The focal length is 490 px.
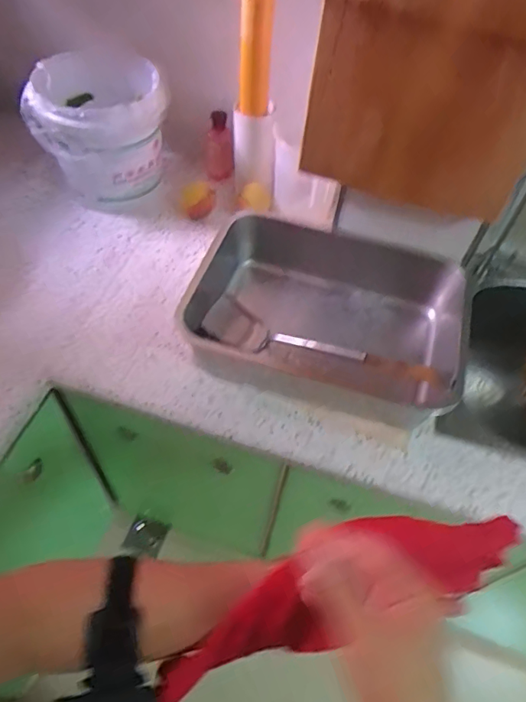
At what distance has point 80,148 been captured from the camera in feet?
2.601

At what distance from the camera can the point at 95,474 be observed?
3.028ft

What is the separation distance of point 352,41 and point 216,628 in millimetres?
592

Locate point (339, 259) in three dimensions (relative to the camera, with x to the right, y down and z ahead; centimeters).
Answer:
(12.9, -15.5, 84.1)

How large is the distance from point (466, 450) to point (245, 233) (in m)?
0.473

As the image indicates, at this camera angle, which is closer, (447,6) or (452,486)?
(447,6)

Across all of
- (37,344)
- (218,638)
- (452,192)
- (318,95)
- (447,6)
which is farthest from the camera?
(37,344)

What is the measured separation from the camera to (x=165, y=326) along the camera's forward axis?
0.770 m

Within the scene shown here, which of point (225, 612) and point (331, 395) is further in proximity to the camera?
point (331, 395)

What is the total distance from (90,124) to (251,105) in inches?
10.39

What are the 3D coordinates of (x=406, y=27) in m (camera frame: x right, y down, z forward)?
(0.153, -0.345, 0.528)

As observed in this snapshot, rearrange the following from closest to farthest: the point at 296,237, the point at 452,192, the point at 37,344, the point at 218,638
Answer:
the point at 218,638 < the point at 452,192 < the point at 37,344 < the point at 296,237

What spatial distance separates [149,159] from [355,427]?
57.1 centimetres

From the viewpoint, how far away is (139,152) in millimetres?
835

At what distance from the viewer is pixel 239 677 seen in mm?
1108

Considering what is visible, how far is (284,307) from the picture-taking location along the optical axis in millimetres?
819

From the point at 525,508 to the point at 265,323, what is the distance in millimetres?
453

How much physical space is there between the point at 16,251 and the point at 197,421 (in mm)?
442

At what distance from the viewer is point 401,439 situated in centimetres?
67.9

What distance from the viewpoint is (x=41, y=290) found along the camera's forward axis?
788mm

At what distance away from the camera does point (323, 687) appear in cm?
107.6

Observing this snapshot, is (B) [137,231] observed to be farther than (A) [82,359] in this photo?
Yes

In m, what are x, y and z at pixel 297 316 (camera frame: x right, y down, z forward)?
(0.056, -0.056, 0.813)
